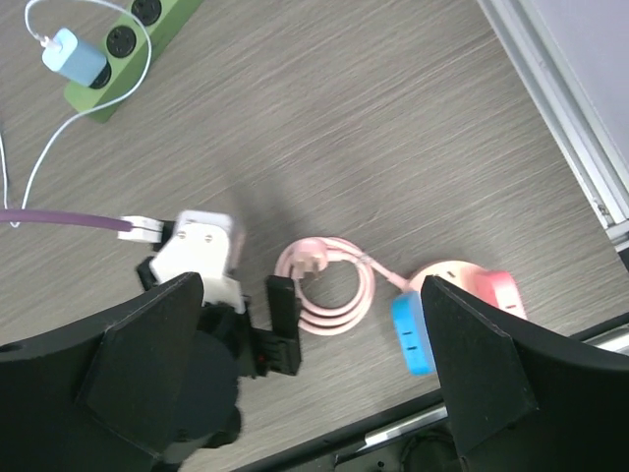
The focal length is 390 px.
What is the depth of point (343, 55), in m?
0.41
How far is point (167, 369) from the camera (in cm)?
11.6
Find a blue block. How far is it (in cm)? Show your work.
Pixel: (411, 332)
Endpoints: (403, 293), (420, 375)
Span in pixels = sqrt((420 - 403)^2 + (375 - 293)^2) = 84 px
Physical span: about 6.9 cm
Depth = focal length * physical span / span in pixels = 390 * 6.9 / 84 = 32.0 cm
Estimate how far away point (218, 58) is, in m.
0.43
